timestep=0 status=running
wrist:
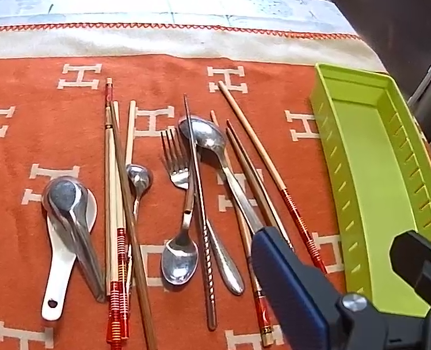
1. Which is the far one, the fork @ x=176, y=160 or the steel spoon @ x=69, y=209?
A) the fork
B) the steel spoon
A
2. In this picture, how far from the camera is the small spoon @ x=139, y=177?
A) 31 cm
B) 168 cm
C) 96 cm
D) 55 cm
A
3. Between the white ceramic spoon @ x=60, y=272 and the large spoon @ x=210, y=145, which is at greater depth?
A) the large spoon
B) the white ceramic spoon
A
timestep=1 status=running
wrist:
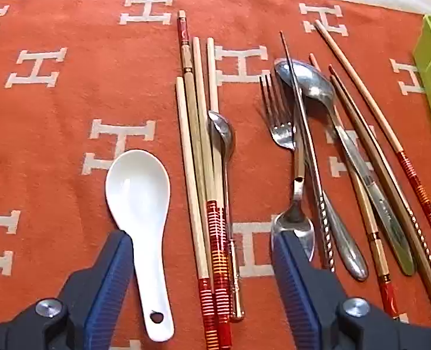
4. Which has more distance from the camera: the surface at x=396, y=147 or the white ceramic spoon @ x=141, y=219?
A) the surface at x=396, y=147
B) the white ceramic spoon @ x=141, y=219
A
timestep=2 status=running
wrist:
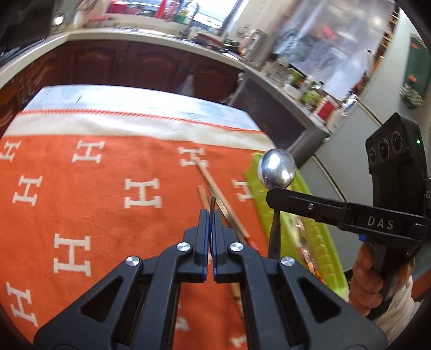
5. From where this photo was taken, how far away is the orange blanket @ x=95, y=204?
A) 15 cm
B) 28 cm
A
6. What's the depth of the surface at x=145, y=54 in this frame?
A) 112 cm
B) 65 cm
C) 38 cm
B
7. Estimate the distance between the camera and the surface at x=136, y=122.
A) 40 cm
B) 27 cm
B
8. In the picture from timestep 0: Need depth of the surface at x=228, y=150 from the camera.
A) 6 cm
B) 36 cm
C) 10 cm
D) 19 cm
B
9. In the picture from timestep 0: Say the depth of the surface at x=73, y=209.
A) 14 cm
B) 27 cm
B
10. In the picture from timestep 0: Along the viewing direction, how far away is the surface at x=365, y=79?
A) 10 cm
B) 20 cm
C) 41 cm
C
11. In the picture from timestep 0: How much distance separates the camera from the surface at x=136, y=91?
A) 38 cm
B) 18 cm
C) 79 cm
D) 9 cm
A
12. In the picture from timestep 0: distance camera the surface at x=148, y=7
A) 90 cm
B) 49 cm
B
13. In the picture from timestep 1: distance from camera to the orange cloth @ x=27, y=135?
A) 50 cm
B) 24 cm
B
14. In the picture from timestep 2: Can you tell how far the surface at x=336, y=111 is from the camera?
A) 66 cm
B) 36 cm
A
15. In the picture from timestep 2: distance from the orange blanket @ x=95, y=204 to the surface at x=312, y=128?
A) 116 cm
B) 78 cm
B
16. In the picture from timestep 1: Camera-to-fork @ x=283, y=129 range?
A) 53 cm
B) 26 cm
B
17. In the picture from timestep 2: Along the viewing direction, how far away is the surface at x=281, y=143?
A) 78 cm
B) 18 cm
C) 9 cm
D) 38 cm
A
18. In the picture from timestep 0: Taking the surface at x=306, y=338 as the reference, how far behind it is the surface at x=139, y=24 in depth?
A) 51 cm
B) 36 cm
B
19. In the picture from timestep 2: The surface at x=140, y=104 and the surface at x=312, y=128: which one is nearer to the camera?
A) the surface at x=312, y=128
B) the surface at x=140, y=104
B
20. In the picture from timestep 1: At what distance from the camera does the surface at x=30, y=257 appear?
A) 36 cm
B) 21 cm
B
